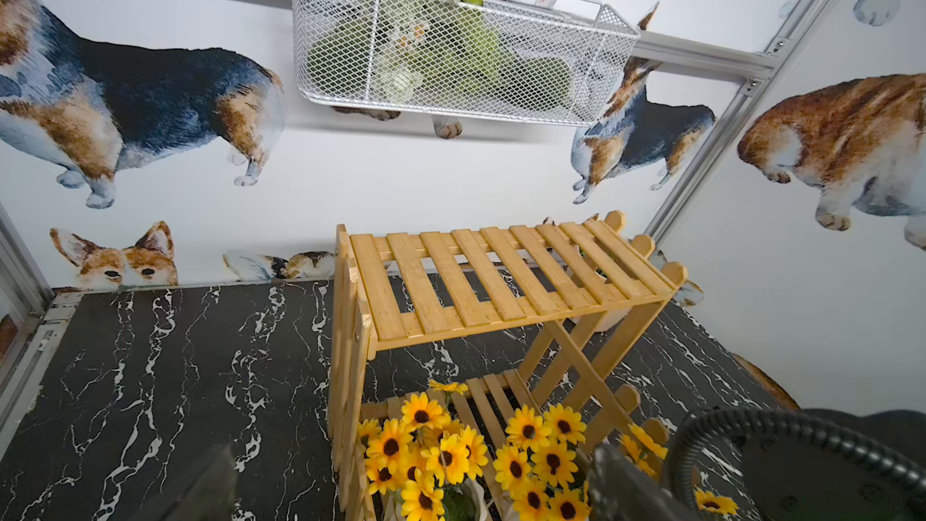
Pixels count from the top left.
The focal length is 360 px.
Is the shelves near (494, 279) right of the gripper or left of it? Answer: Right.
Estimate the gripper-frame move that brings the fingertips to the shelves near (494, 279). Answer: 0.063 m to the right, 0.052 m down, 0.183 m forward.
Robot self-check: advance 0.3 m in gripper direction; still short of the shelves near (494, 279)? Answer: Nope.
